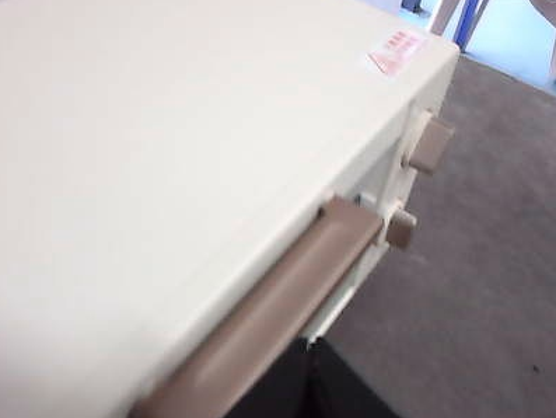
which one closer to camera, the surface at x=258, y=84 or the beige handle located at x=262, y=330? Reply in plain English. Answer: Weighing the surface at x=258, y=84 against the beige handle located at x=262, y=330 for camera distance, the nearer is the beige handle located at x=262, y=330.
What distance separates the surface at x=45, y=201 from the camera? Reply in plain English. Answer: In this image, the depth of the surface at x=45, y=201 is roughly 24.8 centimetres.
Estimate how far from the lens the surface at x=73, y=369 is. Reply in plain English. Answer: The depth of the surface at x=73, y=369 is 20.0 centimetres.
Distance from camera: which is greater, the surface at x=42, y=223 or the surface at x=384, y=56? Reply in plain English. Answer: Out of the surface at x=42, y=223 and the surface at x=384, y=56, the one further from the camera is the surface at x=384, y=56.
Would you say the surface at x=51, y=188 sits under 40 centimetres away from the camera? Answer: Yes
Calculate the distance from the surface at x=384, y=56 to the beige handle located at x=262, y=330. Reply in plain English. Answer: Measured in 3D, the distance from the surface at x=384, y=56 to the beige handle located at x=262, y=330 is 18.3 centimetres.
